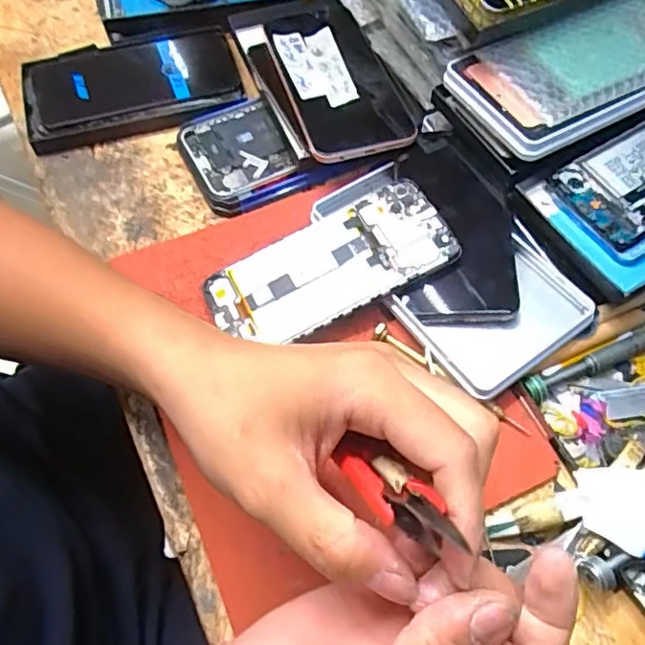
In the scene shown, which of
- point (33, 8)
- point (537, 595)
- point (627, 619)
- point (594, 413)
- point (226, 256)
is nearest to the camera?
point (537, 595)

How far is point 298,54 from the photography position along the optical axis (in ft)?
1.563

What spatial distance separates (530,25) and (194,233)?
0.279m

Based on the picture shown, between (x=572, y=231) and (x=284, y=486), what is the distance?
0.272m

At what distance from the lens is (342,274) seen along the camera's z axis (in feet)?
1.275

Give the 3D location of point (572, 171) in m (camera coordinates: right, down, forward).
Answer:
(0.170, -0.103, 0.403)

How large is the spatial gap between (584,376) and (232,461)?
0.247 meters

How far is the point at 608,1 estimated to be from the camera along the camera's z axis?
1.372ft

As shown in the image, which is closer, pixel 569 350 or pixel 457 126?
pixel 569 350

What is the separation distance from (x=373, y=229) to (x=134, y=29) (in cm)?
28.8

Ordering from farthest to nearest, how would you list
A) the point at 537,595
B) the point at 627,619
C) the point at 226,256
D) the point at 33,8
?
1. the point at 33,8
2. the point at 226,256
3. the point at 627,619
4. the point at 537,595

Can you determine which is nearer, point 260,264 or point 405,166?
point 260,264

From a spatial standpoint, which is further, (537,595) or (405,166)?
(405,166)

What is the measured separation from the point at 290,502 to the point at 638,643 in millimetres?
221

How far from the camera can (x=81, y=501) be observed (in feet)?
1.530

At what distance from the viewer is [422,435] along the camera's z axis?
0.213 metres

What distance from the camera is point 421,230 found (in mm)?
396

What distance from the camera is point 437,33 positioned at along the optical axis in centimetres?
40.8

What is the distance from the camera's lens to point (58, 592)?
39.2cm

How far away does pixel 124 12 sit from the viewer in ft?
1.717

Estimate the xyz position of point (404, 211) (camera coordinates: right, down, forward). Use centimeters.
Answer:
(5.5, -7.5, 40.3)

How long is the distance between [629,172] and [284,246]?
0.237 m

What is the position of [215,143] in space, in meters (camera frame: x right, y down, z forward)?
(-0.082, -0.139, 0.466)
